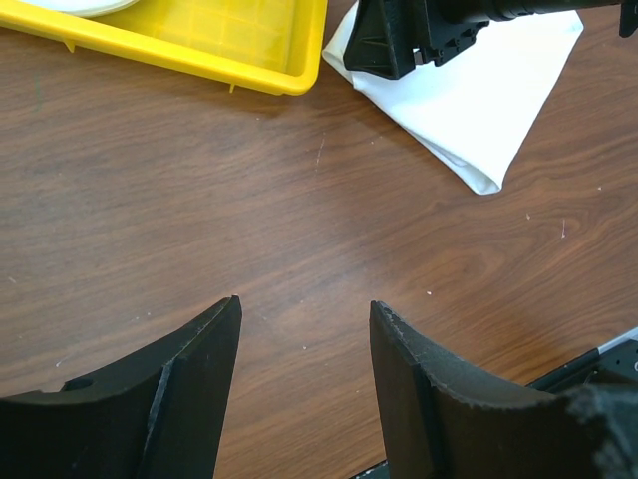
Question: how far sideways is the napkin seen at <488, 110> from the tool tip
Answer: 19.7 centimetres right

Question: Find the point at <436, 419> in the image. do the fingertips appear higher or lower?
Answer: higher

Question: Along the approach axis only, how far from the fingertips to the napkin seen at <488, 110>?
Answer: 32.5 centimetres

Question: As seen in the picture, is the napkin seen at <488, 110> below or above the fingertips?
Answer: above

